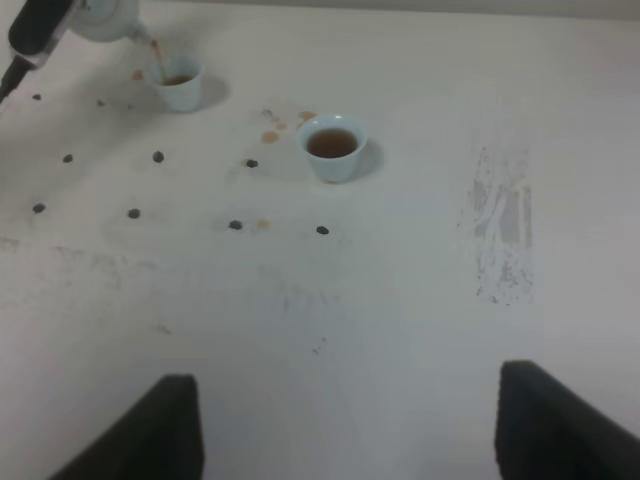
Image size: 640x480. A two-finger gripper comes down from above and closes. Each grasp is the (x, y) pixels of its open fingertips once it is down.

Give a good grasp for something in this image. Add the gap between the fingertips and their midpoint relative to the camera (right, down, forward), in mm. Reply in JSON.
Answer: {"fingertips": [[287, 165], [379, 158]], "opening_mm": 79, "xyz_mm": [9, -68, 522]}

